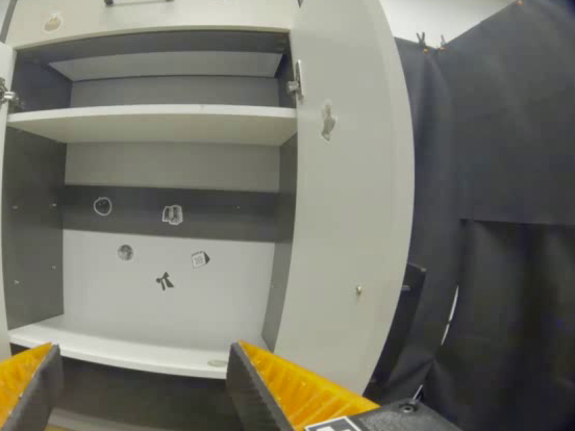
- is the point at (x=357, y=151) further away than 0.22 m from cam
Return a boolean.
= false
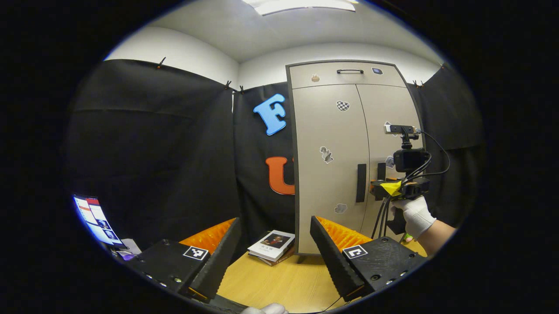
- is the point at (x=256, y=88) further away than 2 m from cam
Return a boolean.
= false
